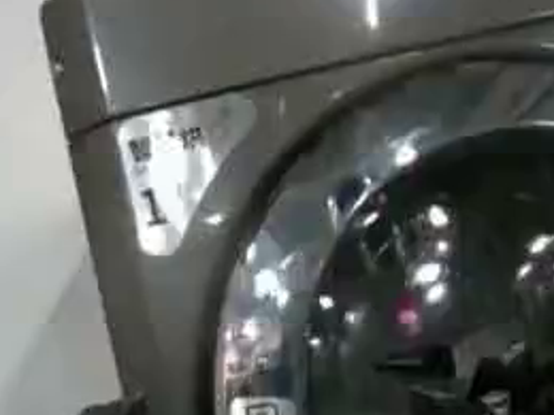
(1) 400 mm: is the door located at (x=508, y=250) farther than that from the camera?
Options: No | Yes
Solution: Yes
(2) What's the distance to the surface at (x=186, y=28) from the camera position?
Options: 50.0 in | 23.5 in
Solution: 23.5 in
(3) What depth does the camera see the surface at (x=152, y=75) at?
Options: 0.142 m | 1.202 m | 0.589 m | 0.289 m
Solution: 0.589 m
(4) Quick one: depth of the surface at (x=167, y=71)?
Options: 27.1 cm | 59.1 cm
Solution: 59.1 cm
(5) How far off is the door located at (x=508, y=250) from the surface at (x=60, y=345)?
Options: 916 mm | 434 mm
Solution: 916 mm
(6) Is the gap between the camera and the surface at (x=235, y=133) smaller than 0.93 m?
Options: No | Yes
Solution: Yes
